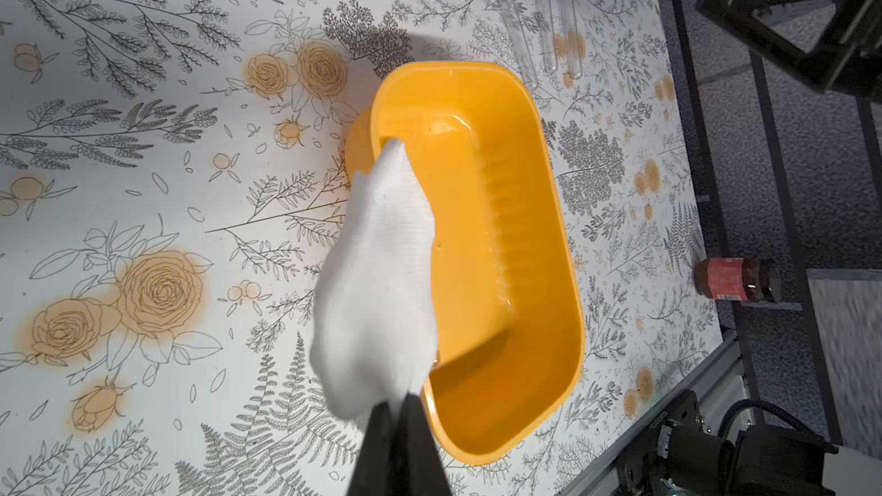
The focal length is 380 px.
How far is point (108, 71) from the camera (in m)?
0.209
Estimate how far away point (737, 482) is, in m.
0.375
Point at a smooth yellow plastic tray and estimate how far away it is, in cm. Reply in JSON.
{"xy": [459, 109], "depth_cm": 33.8}
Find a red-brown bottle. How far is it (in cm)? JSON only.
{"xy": [728, 277], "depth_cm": 54.1}
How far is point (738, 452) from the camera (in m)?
0.395
